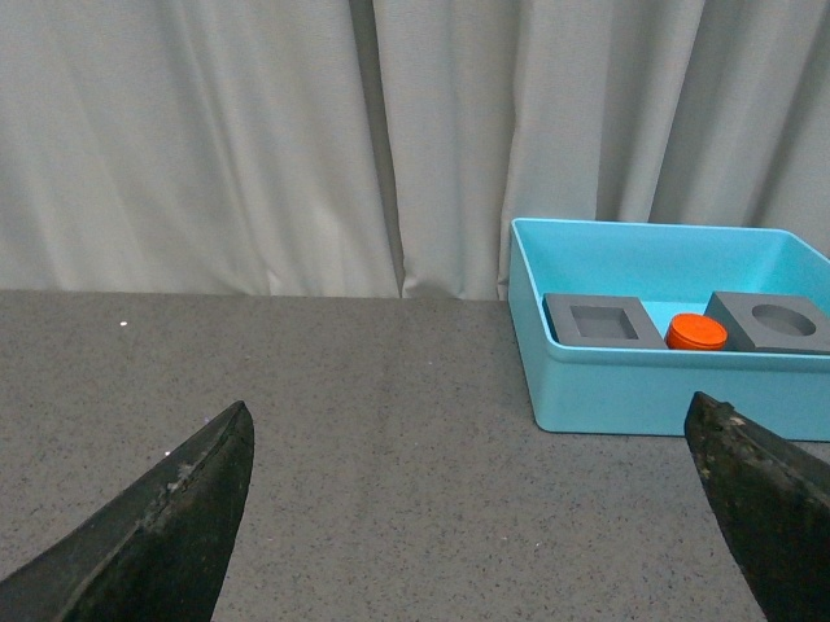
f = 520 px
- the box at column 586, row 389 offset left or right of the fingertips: 0.129 m right
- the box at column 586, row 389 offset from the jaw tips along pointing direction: 0.253 m
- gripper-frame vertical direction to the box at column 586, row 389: down
